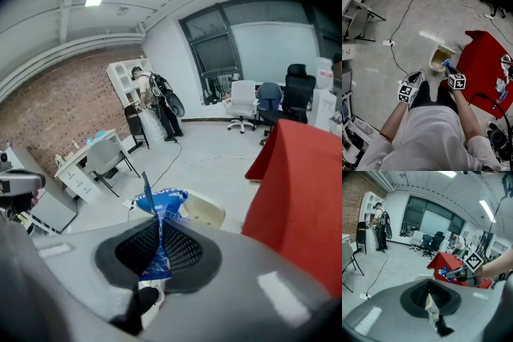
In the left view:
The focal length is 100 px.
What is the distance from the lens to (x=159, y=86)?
1277mm

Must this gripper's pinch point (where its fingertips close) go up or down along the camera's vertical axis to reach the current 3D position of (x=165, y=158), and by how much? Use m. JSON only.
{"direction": "up", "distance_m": 0.253}

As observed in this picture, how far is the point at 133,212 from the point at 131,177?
2.197 feet

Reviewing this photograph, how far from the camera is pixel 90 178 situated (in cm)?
153.7

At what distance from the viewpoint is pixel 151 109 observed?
1660mm

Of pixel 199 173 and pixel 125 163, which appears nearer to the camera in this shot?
pixel 199 173

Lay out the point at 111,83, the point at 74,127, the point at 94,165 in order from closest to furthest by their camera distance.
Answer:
the point at 94,165 → the point at 74,127 → the point at 111,83

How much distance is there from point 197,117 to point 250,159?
1.806 metres

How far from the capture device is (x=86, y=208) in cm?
131.6

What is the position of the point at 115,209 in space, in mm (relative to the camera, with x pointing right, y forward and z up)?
(-721, 1159, -515)

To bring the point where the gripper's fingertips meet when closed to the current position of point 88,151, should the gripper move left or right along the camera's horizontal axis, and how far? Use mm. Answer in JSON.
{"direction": "left", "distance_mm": 808}

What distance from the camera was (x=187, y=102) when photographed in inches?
87.01

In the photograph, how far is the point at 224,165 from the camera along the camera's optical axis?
1.160m

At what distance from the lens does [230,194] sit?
0.899 meters

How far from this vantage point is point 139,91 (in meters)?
1.891

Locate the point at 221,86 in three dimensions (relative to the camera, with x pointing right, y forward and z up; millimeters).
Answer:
(1182, 1739, 1864)

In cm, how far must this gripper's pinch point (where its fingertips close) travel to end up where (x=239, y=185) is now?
108.7

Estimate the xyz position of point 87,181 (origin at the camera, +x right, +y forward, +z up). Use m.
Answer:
(-1.324, 1.300, -0.180)

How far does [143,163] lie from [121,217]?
0.998m

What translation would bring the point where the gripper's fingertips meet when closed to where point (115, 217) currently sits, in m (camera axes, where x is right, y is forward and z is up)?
(-0.644, 0.958, -0.531)

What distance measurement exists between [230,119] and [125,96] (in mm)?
2266

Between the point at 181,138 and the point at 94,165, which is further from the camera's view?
the point at 181,138

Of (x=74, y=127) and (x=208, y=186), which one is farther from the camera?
(x=74, y=127)

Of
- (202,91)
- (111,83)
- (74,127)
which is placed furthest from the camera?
(202,91)

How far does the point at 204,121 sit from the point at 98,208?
9.409 ft

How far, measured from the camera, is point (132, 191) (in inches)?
51.60

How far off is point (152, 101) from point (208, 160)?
133.6 centimetres
